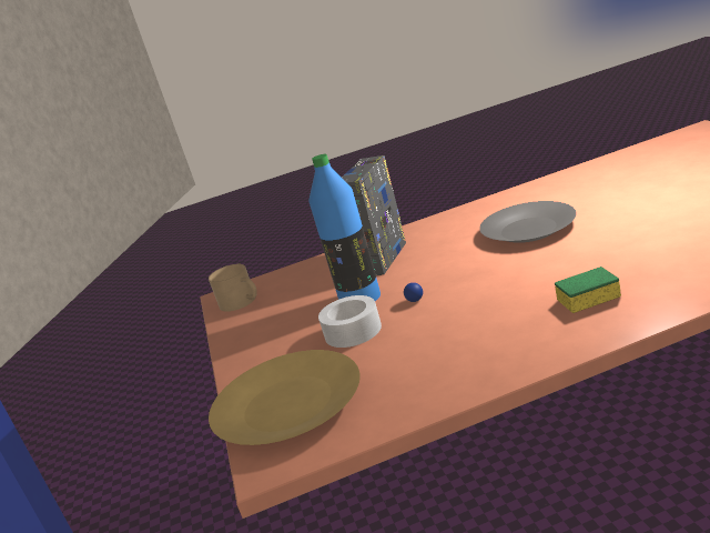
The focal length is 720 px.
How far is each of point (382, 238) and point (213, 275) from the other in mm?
394

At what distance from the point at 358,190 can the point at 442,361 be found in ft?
1.494

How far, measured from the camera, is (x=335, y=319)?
139.1cm

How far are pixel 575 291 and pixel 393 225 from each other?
52.6cm

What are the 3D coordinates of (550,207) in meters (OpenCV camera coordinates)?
(0.445, -0.135, 1.629)

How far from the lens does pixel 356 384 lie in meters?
1.160

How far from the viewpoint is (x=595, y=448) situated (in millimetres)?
2159

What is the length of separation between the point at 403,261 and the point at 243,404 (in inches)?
21.44

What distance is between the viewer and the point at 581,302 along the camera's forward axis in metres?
1.222

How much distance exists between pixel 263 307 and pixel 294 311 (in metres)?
0.096

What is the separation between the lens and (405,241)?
1699 mm

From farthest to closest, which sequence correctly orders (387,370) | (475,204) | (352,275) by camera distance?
1. (475,204)
2. (352,275)
3. (387,370)

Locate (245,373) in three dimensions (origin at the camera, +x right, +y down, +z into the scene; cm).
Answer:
(-19.5, 19.1, 128.9)

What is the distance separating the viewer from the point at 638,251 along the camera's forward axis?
136.8 centimetres

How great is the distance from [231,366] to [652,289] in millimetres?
777

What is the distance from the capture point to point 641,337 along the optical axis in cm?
111.3

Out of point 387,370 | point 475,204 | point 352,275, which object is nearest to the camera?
point 387,370

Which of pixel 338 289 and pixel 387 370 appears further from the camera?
pixel 338 289

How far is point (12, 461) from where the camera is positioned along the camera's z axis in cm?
209.1

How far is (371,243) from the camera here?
1547mm

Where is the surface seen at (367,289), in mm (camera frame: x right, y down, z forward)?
(26, 46, 1450)
